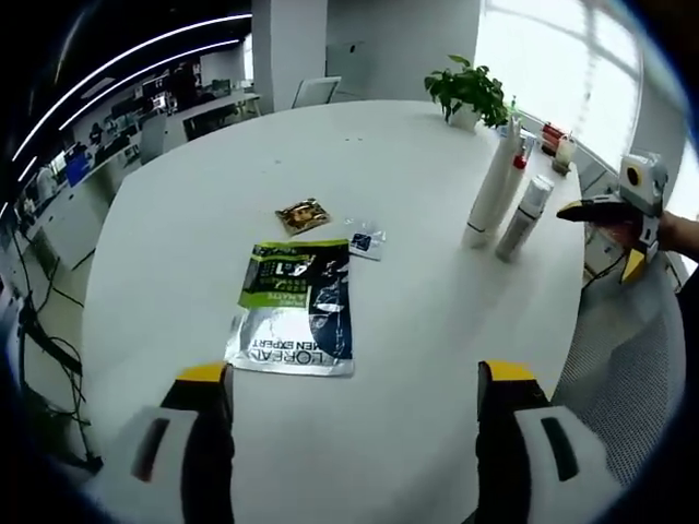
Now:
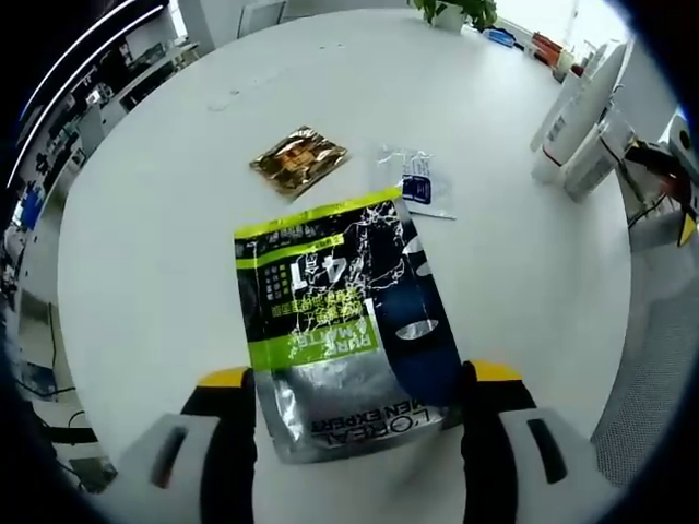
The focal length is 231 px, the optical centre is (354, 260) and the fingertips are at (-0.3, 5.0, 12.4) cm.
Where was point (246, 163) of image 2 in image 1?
[273, 211]
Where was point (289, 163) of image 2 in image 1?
[297, 216]
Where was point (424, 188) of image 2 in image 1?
[365, 241]
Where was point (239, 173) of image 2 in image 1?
[267, 215]
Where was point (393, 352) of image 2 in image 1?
[313, 314]
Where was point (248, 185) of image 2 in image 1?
[271, 222]
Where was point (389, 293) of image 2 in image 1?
[321, 286]
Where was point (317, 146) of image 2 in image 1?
[315, 211]
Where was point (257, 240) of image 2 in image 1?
[266, 249]
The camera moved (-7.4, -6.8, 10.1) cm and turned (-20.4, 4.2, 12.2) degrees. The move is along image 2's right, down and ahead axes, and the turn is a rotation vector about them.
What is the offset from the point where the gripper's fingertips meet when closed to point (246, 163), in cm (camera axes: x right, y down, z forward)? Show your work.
Same point in image 1: (273, 211)
Lens distortion: too large to triangulate
Estimated depth ~ 17.6 cm
Right of the camera ~ -9.6 cm
Down from the camera ~ -8.7 cm
From the fingertips = (right, down, depth) - fingertips = (-9.6, -8.7, 17.6) - (-0.3, 5.0, 12.4) = (-9.3, -13.7, 5.2) cm
Between the fingers? no
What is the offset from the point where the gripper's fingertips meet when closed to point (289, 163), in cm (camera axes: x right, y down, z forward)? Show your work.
Same point in image 1: (297, 216)
Lens distortion: small
Without the rotation = (297, 216) rotated by (20.4, -4.2, -12.2) degrees = (250, 137)
Disparity in x = 250 - 289 = -39 px
Pixels from centre = 250 - 354 = -104 px
Depth = (focal length * move right - pixels from centre * move ahead) / disparity = (231 * (-7.4) - (-104) * 10.1) / (-39) = (-1709.4 - (-1050.4)) / (-39) = -659 / (-39) = 16.9 cm
Right of the camera ~ -5.2 cm
Down from the camera ~ -7.9 cm
From the fingertips = (right, down, depth) - fingertips = (-5.2, -7.9, 16.9) - (-0.3, 5.0, 12.4) = (-4.9, -12.9, 4.5) cm
Between the fingers? no
